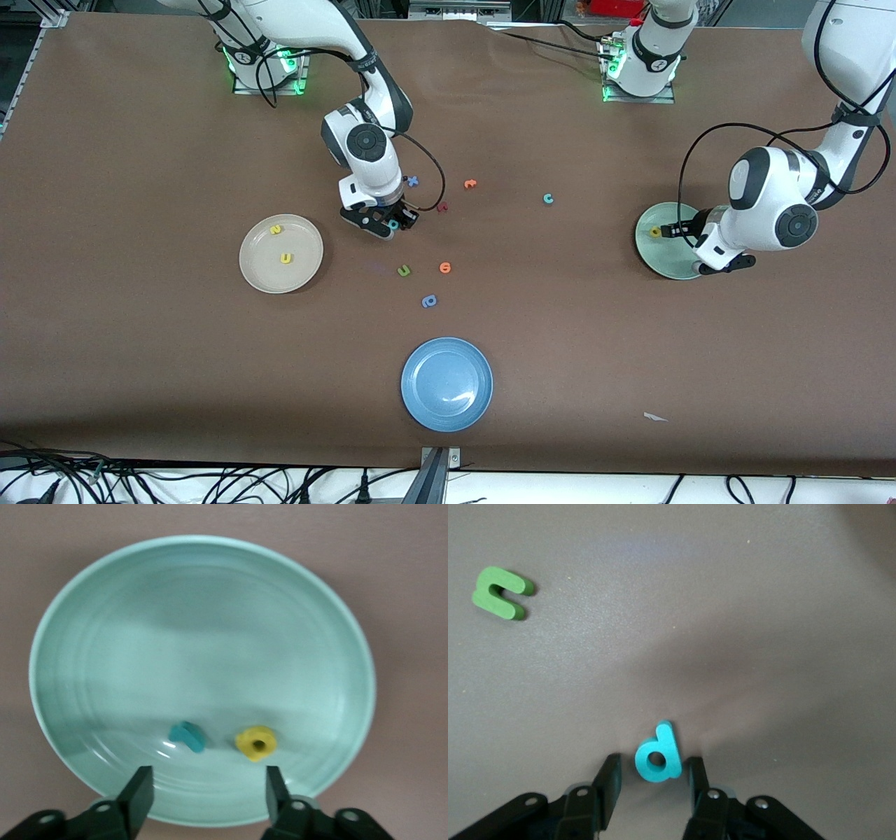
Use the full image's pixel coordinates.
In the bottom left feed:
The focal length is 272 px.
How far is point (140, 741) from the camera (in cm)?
19.7
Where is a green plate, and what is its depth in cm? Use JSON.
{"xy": [203, 680], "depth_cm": 17.4}
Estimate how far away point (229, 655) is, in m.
0.166
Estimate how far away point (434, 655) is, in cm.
16.9
